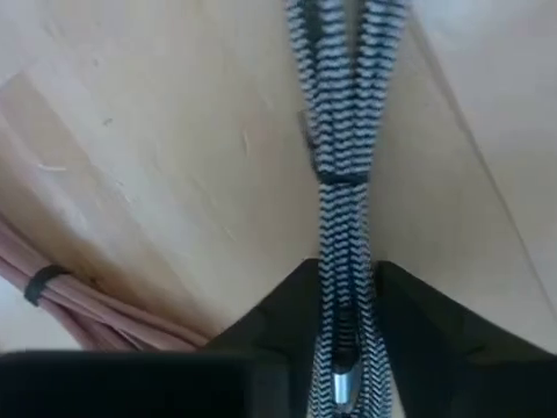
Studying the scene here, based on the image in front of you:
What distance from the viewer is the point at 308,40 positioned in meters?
0.089

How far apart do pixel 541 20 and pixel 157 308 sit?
129 millimetres

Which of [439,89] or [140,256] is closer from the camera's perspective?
[439,89]

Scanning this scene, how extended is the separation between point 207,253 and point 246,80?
0.167ft

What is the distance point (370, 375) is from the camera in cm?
10.2

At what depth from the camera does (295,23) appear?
0.088 m

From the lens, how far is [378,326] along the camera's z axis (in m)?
0.098

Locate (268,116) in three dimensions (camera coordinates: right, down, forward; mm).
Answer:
(-2, -24, 98)

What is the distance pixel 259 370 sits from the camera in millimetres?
37

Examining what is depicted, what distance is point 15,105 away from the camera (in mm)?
112

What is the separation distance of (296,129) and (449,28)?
0.140ft

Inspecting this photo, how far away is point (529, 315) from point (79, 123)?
0.137 metres

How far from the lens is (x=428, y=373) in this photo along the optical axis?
68mm

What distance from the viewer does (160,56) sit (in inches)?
3.89

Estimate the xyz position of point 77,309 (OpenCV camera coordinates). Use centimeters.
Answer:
(-5.9, 3.0, 11.8)

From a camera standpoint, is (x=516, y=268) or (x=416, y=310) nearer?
(x=416, y=310)

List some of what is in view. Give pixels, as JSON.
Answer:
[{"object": "black-and-white braided cable", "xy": [341, 138]}]

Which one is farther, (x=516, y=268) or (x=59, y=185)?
(x=59, y=185)
